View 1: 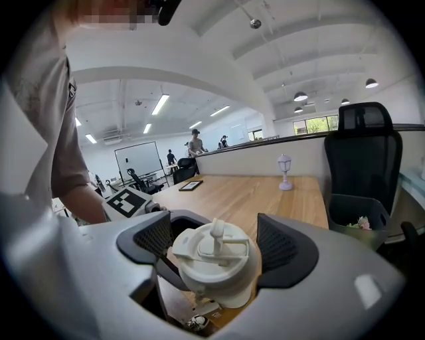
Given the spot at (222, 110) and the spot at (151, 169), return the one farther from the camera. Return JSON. {"value": "spot at (222, 110)"}
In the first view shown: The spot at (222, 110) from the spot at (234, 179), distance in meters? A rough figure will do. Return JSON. {"value_m": 5.0}
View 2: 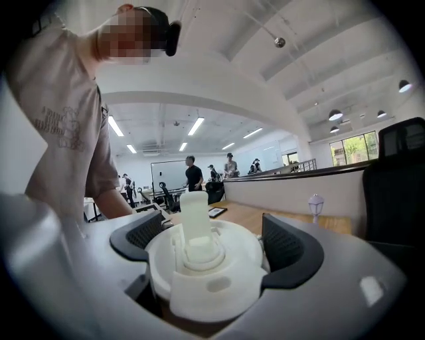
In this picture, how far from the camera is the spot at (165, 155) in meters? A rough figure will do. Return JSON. {"value_m": 5.9}
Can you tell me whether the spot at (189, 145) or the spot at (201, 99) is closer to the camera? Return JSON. {"value": "spot at (201, 99)"}
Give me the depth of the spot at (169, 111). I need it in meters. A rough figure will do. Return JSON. {"value_m": 3.3}
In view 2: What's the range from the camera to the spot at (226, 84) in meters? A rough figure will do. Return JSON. {"value_m": 1.5}
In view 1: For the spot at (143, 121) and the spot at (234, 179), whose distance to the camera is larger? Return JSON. {"value": "spot at (143, 121)"}
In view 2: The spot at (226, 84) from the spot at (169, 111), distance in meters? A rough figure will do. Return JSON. {"value_m": 2.6}
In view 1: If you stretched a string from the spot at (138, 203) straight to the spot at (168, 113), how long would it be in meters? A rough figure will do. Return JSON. {"value_m": 6.1}
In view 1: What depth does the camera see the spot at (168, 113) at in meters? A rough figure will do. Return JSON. {"value_m": 4.9}
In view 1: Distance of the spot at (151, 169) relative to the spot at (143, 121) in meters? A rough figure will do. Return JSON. {"value_m": 3.7}
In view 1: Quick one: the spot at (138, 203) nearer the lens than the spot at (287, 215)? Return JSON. {"value": true}
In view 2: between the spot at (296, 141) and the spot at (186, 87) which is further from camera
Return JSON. {"value": "spot at (296, 141)"}
